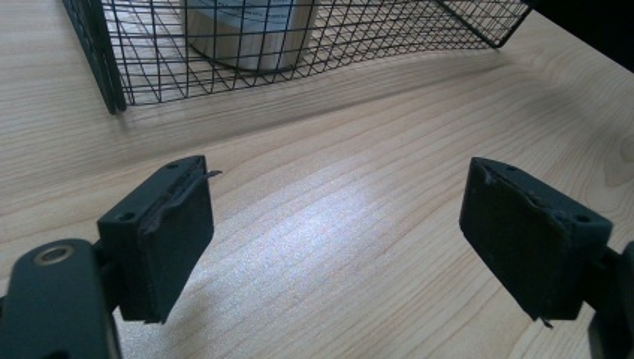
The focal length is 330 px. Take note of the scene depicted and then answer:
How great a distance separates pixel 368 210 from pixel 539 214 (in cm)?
9.9

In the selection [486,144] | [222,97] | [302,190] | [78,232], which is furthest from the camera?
[486,144]

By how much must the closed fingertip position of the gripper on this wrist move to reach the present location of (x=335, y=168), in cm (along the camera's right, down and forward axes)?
(0.0, -0.8, 6.8)

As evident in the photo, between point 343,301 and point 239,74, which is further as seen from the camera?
point 239,74

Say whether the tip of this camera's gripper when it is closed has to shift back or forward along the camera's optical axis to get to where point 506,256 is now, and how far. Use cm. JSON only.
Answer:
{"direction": "back", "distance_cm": 2.9}

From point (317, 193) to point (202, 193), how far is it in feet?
0.269

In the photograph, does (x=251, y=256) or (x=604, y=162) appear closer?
(x=251, y=256)

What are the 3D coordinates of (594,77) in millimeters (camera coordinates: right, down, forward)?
(323, -120, 375)

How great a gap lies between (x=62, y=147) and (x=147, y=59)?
0.238ft

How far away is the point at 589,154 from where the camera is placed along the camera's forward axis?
263 millimetres

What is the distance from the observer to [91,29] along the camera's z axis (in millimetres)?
121

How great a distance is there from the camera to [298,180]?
0.167 meters

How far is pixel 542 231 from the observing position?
0.232 feet

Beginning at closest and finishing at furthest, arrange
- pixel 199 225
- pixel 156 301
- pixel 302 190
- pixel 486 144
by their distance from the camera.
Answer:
pixel 156 301, pixel 199 225, pixel 302 190, pixel 486 144

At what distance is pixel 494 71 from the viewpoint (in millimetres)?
310

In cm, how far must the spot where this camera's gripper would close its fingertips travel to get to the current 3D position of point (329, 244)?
4.8

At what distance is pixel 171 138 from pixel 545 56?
1.362 feet

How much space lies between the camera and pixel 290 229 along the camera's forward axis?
0.149m

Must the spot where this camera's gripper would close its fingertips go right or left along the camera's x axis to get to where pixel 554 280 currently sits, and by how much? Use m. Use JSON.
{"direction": "right", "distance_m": 0.040}

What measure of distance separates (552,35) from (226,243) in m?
0.502

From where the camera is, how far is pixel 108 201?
13.5 cm

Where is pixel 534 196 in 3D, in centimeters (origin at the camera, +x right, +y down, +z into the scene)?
(5.0, 0.4, 7.5)

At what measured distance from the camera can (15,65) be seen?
164mm

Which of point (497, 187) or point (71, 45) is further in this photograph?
point (71, 45)

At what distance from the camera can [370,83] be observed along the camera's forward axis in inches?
9.40

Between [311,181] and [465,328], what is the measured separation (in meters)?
0.098

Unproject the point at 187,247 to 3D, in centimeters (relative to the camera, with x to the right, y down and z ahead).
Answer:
(-3.3, 1.7, 8.3)
